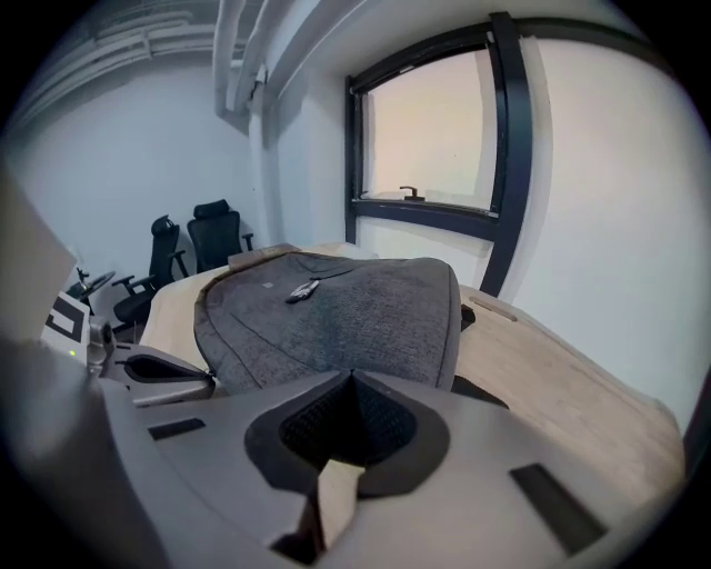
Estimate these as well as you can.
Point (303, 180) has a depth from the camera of 89 cm.
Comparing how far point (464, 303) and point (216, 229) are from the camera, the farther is point (216, 229).
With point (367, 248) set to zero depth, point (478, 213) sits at -61 cm.
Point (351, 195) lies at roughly 98 cm from the camera.
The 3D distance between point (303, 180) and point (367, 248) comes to 59 cm.
